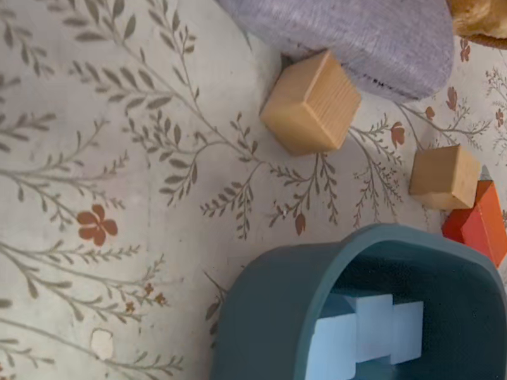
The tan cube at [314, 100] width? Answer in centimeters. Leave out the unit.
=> 4.0
